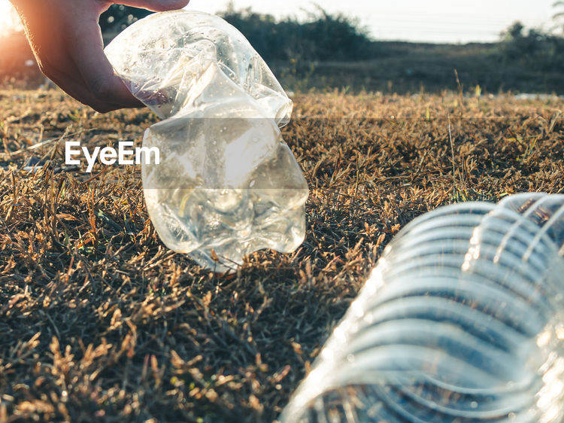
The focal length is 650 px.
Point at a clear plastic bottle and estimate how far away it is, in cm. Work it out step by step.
Location: (211, 140)
Opposite edges: (168, 13), (250, 251)
Span in pixels = √((250 − 168)² + (251 − 13)²) = 252 px
Real span ≈ 19.0 cm
Depth = focal length × real span ÷ span in pixels = 650 × 19.0 ÷ 252 = 49.0 cm
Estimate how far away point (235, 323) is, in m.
0.409
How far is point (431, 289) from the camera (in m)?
0.328
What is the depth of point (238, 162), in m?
0.486
